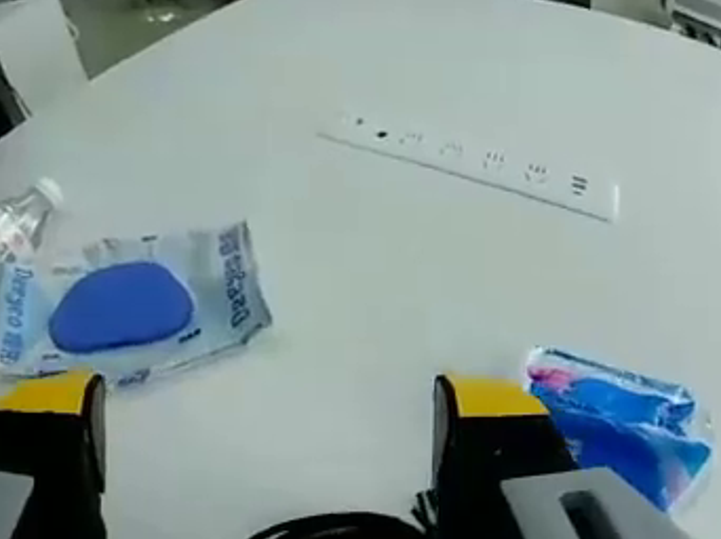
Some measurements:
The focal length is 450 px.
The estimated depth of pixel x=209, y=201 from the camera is 36.9 cm.
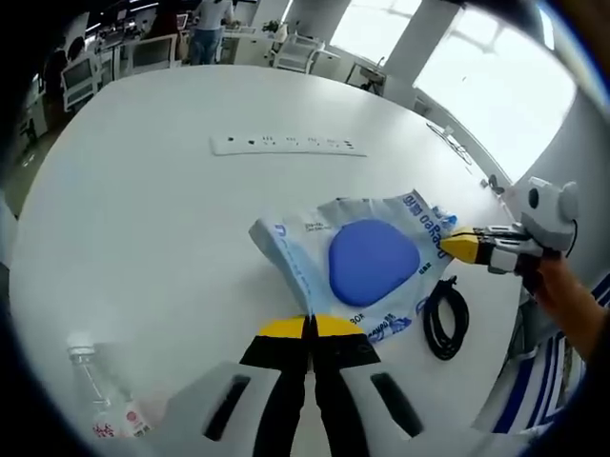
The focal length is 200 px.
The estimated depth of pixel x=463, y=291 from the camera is 26.4 cm.
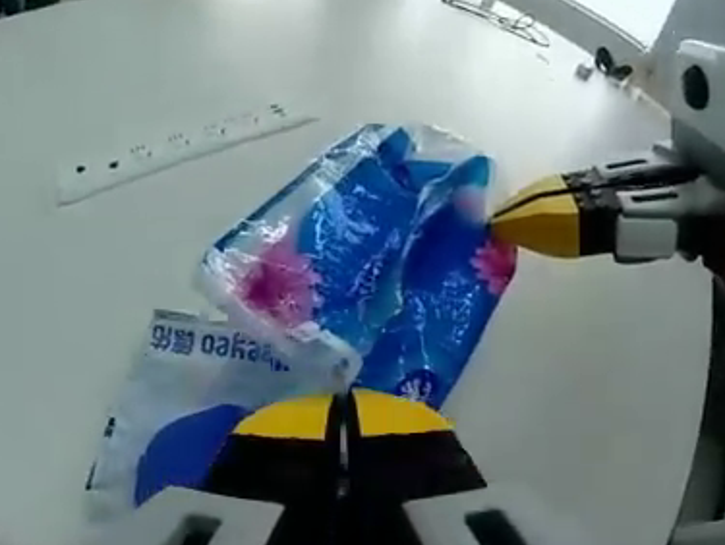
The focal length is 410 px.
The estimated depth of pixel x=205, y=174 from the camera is 33.9 cm.
